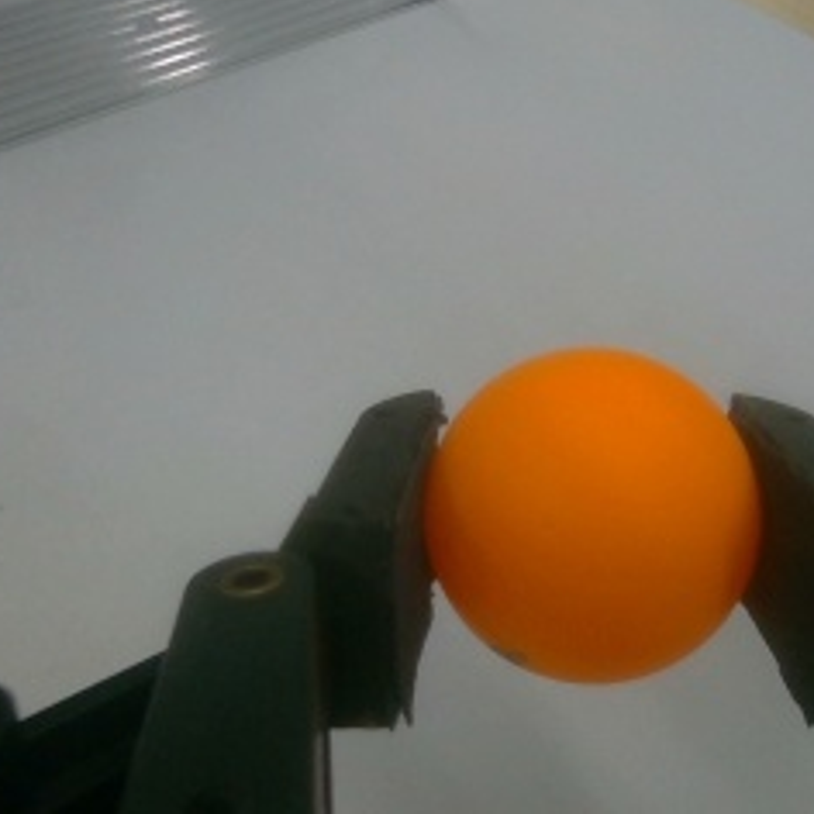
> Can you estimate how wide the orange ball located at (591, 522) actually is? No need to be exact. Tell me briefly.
About 4 cm.
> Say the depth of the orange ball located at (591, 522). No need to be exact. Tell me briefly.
7 cm, roughly.
